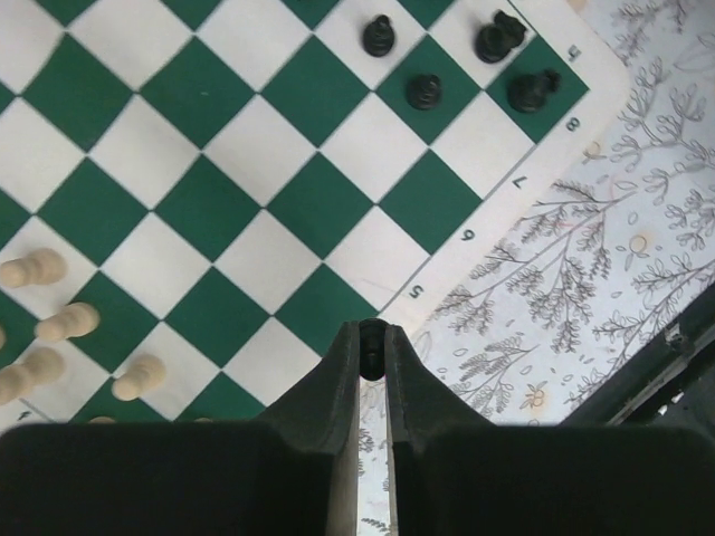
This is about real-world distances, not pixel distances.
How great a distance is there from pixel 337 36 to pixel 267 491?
0.729ft

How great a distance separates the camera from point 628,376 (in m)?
0.251

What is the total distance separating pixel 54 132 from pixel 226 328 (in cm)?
11.6

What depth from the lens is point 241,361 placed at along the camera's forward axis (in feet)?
0.779

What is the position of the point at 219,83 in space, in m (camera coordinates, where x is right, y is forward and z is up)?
(-0.062, 0.220, 0.083)

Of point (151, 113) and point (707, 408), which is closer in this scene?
point (151, 113)

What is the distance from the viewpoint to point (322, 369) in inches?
4.07

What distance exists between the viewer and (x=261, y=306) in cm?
23.4

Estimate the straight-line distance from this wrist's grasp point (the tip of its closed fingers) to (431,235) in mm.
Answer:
96

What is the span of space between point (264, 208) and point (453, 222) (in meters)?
0.090

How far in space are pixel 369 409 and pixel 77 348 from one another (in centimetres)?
14.4

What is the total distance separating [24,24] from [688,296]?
1.123 ft

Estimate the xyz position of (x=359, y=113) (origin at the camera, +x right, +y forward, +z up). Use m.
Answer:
(0.001, 0.224, 0.072)

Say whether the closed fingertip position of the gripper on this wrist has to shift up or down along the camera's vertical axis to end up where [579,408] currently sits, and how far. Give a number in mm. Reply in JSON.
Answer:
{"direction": "down", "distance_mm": 54}

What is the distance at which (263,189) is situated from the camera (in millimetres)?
227

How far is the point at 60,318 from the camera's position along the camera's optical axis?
0.222 metres

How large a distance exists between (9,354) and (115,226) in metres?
0.081

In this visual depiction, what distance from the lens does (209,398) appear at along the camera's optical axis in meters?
0.239

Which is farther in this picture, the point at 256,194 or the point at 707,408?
the point at 707,408

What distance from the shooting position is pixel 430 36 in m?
0.221

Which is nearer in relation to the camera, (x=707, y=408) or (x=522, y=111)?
(x=522, y=111)

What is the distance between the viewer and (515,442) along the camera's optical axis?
0.032 metres

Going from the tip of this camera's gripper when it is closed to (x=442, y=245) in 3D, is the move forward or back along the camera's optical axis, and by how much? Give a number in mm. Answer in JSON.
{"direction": "forward", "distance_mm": 84}

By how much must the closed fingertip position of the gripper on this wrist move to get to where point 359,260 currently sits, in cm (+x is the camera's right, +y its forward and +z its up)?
(-0.5, 8.4, 2.4)

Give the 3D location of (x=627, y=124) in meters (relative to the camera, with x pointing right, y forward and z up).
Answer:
(0.134, 0.231, 0.071)
